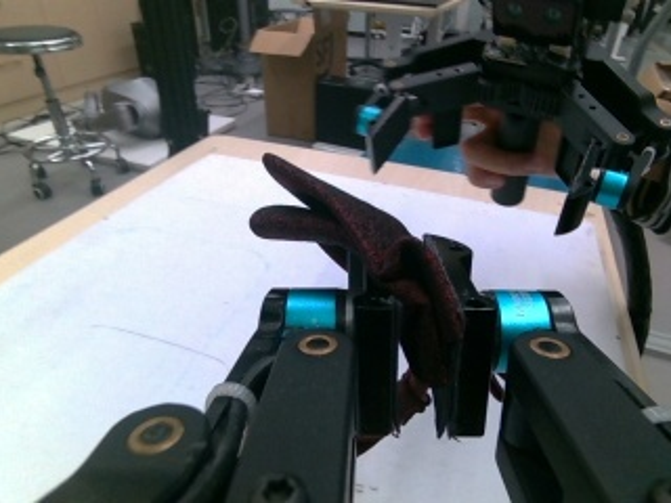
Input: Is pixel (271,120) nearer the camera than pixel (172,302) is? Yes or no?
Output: No.
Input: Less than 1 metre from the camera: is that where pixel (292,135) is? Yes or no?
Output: No.
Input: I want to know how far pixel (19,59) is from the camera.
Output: 2.44 metres.
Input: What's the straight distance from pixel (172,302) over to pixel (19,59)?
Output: 2.74 metres.
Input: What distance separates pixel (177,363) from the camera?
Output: 0.33 metres.
